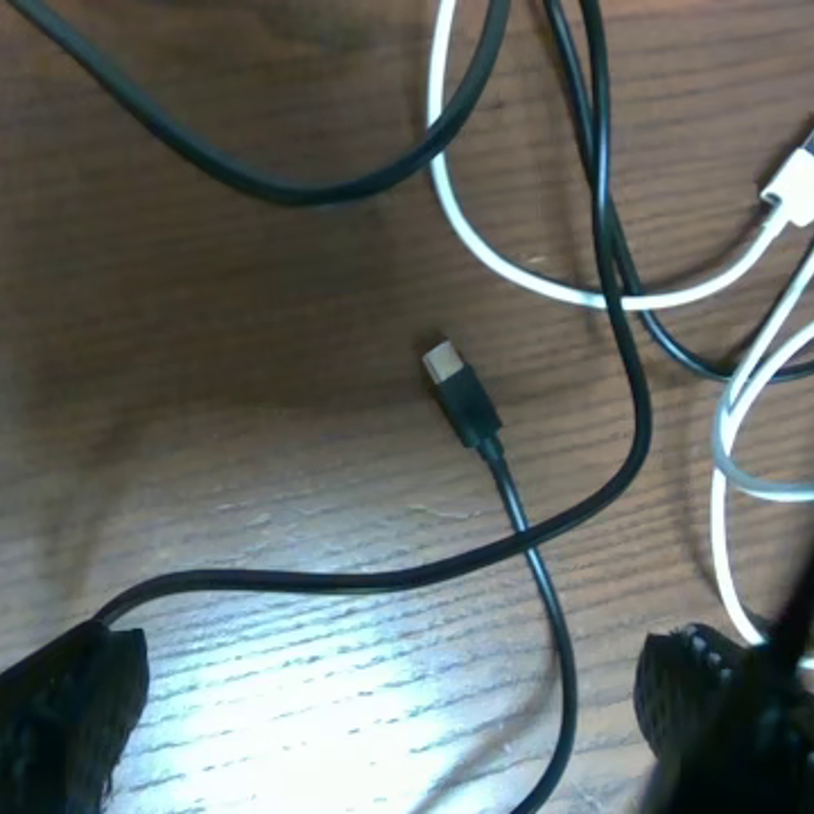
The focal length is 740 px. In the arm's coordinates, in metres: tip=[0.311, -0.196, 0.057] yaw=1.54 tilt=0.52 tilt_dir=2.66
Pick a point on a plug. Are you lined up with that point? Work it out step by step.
Plug: at (806, 182)
Going straight down, the gripper lands at: (317, 564)
Offset right in the picture ~ 0.118 m
Offset up in the picture ~ 0.091 m
Picture right, in the arm's axes = (cos(yaw), sin(yaw)) = (cos(1.54), sin(1.54)) = (0.031, 1.000)
Picture up, in the arm's axes = (-sin(yaw), cos(yaw)) = (-1.000, 0.031)
Move = offset right * picture right + offset up * picture up = 0.118 * (0.031, 1.000) + 0.091 * (-1.000, 0.031) = (-0.087, 0.121) m
Goal = tip + move = (0.311, -0.196) + (-0.087, 0.121) = (0.224, -0.075) m
Distance to move = sqrt((-0.087)**2 + 0.121**2) = 0.149 m
Lined up (within 0.02 m)? 0.149 >= 0.02, so no
